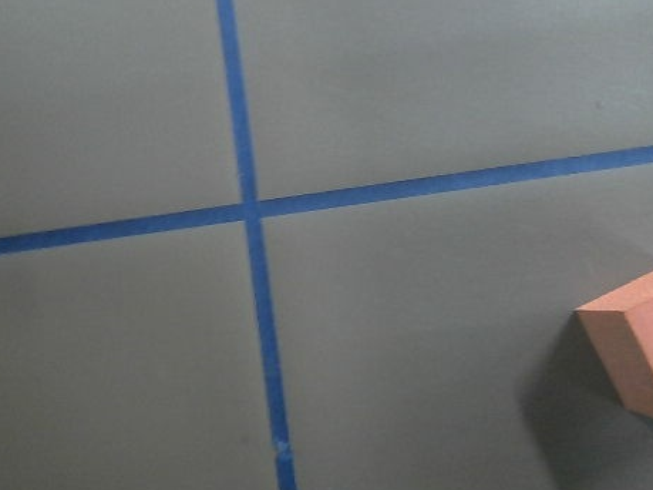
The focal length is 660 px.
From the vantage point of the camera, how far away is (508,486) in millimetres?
365

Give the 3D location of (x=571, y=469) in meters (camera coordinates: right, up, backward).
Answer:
(0.135, -0.124, -0.367)

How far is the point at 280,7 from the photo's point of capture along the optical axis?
38.5 centimetres

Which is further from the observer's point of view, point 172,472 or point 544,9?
point 544,9

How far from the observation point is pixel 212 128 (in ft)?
1.24

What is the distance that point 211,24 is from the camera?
383 millimetres

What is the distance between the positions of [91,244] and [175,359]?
0.08 metres

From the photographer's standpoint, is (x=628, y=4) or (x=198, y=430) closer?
(x=198, y=430)

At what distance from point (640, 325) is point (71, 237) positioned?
0.30 meters

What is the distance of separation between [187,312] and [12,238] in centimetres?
10.8

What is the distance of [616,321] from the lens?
12.87 inches

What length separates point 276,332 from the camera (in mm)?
369

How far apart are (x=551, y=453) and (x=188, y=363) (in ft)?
0.68

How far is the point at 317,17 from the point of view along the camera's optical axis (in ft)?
1.26

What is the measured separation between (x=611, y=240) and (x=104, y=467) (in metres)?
0.31

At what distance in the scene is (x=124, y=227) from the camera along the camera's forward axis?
372mm

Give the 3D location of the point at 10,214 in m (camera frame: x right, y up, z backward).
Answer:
(-0.179, 0.017, -0.370)

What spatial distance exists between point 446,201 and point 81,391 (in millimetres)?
230

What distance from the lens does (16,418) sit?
36.1 centimetres

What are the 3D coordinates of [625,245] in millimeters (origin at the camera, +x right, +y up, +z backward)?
(168, -1, -379)

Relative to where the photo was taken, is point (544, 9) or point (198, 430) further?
point (544, 9)
